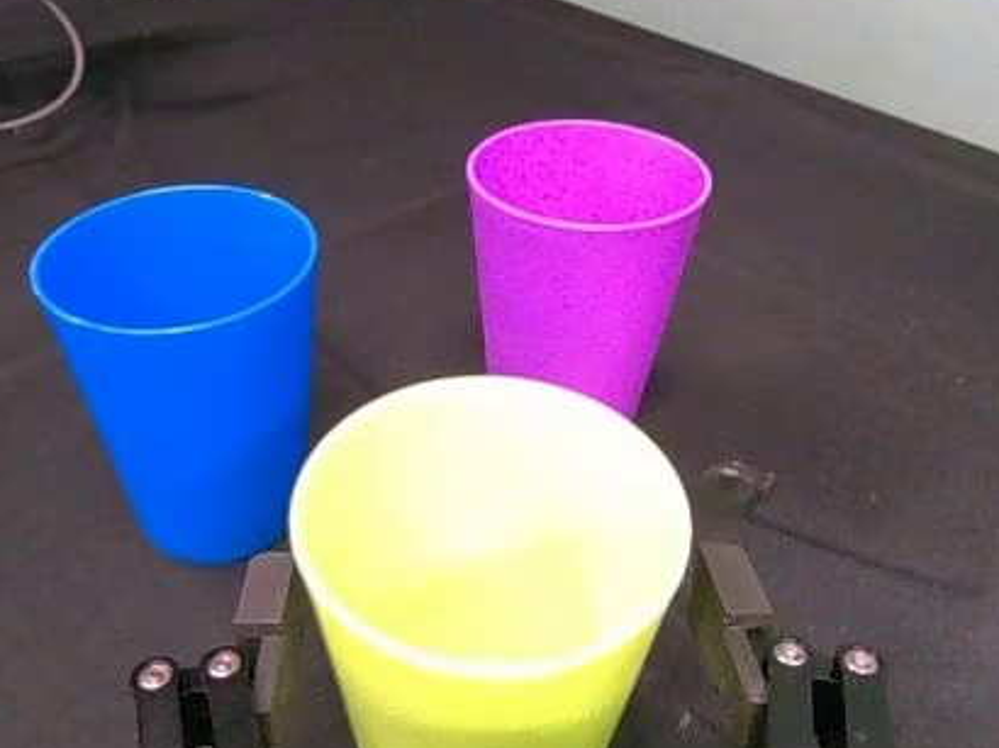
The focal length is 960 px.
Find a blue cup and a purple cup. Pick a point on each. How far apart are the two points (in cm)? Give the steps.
Blue cup: at (186, 364), depth ≈ 19.7 cm
Purple cup: at (585, 269), depth ≈ 23.3 cm
Gap across the image ≈ 9.0 cm
Depth gap = 23.3 − 19.7 = 3.6 cm
Distance = √(gap across the image² + depth gap²) = √(9.0² + 3.6²) = 9.7 cm
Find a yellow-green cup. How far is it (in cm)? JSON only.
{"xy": [488, 583], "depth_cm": 19.4}
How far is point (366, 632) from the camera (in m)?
0.14
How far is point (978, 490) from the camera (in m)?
0.27
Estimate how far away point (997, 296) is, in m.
0.35
